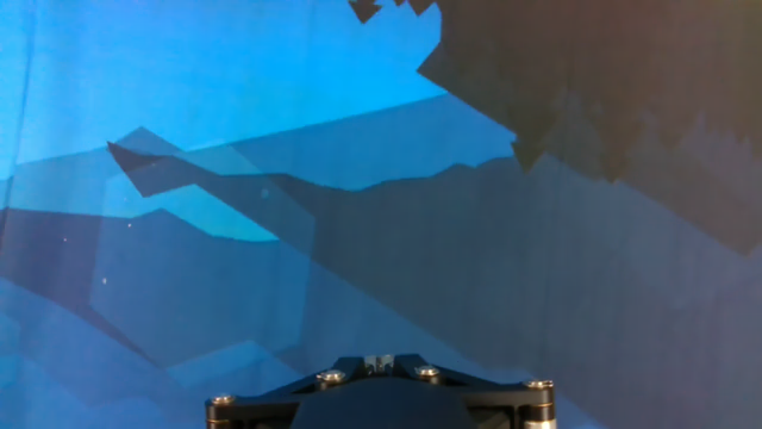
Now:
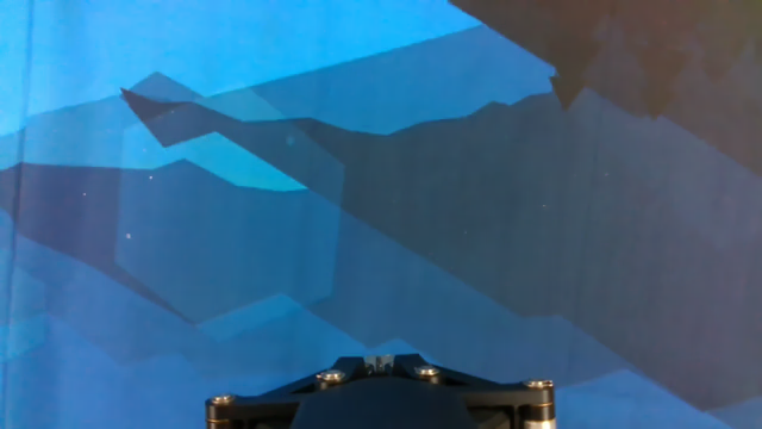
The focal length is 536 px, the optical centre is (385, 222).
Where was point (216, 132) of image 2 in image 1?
[194, 185]
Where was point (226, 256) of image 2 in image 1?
[197, 303]
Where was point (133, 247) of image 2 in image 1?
[108, 291]
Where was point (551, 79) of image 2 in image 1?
[512, 144]
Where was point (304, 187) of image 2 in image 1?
[275, 238]
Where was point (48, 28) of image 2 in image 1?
[43, 83]
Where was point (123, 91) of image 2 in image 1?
[109, 144]
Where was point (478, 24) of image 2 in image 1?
[443, 93]
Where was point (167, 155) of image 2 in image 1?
[146, 204]
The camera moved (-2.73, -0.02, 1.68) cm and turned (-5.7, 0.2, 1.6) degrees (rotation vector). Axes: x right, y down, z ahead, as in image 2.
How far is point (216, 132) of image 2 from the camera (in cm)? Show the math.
In image 1: (194, 185)
Lens distortion: small
Without the rotation = (194, 185) rotated by (5.7, -0.2, -1.6) degrees = (188, 136)
Shift in x = 188 - 216 = -28 px
Pixels from centre = 188 - 385 = -197 px
Depth = (focal length * move right - pixels from centre * move ahead) / shift = (536 * (-2.73) - (-197) * 1.68) / (-28) = (-1463.28 - (-330.96)) / (-28) = -1132.32 / (-28) = 40.4 cm
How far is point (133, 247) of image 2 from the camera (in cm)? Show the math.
In image 1: (108, 291)
Lens distortion: small
Without the rotation = (108, 291) rotated by (5.7, -0.2, -1.6) degrees = (109, 245)
Shift in x = 109 - 133 = -24 px
Pixels from centre = 109 - 385 = -276 px
Depth = (focal length * move right - pixels from centre * move ahead) / shift = (536 * (-2.73) - (-276) * 1.68) / (-24) = (-1463.28 - (-463.68)) / (-24) = -999.6 / (-24) = 41.6 cm
